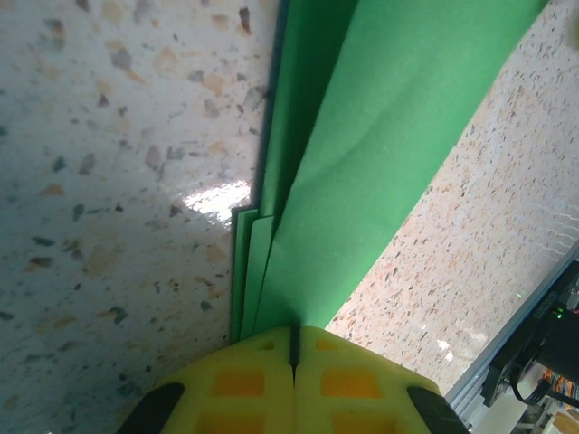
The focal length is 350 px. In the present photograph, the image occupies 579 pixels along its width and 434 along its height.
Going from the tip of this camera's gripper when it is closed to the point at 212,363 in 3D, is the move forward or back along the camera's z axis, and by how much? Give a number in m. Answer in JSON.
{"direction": "back", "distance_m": 0.023}

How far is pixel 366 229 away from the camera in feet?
0.290

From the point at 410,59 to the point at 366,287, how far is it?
69mm

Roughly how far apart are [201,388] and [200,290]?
0.018 m

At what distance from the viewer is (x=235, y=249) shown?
0.071 m

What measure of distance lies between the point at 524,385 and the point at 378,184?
0.387 m

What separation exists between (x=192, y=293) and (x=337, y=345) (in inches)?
1.33

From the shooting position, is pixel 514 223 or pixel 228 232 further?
pixel 514 223

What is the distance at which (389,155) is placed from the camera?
81 mm

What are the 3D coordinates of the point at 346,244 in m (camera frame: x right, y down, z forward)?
(0.014, 0.007, 0.086)

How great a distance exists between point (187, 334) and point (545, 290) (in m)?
0.407

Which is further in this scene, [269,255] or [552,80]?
[552,80]

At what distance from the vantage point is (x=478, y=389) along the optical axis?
1.028 ft

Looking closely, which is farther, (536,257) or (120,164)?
(536,257)

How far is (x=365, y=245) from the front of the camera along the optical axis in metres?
0.091

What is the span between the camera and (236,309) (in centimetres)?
7.7

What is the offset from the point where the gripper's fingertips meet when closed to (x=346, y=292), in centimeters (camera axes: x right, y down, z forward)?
(1.5, -1.3, 0.5)

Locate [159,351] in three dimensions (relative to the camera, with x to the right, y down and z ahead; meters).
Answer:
(-0.025, 0.026, 0.068)

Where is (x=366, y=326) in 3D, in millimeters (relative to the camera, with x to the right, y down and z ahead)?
(27, 39, 123)

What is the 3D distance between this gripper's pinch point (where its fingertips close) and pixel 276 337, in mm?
14

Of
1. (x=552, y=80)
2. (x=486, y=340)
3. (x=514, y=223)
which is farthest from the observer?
(x=486, y=340)

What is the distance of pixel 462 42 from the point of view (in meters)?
0.078

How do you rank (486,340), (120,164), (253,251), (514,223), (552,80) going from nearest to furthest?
(120,164)
(253,251)
(552,80)
(514,223)
(486,340)

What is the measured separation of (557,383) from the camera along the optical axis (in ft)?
1.158

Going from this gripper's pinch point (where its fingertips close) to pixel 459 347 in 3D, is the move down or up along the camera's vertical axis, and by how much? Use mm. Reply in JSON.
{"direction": "down", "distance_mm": 47}

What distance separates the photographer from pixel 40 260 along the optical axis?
49mm

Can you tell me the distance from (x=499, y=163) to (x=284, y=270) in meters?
0.117
